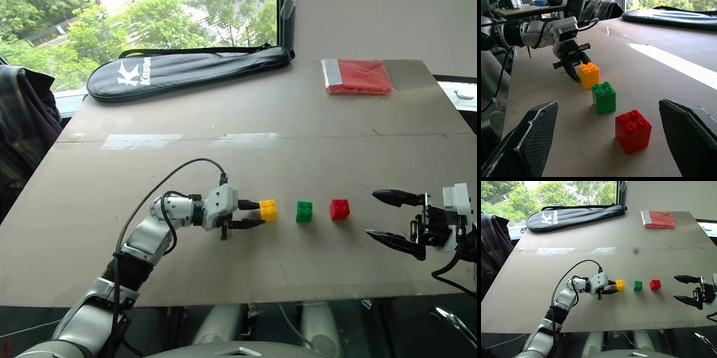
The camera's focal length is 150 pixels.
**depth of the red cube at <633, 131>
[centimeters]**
15.6 centimeters

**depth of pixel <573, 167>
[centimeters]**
16.7 centimeters

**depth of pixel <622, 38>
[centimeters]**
50.9 centimeters

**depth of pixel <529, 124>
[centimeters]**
6.7 centimeters

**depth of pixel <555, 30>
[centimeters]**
29.4 centimeters

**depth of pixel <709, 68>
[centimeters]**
30.2 centimeters

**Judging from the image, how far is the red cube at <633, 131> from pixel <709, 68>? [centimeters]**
26.1 centimeters

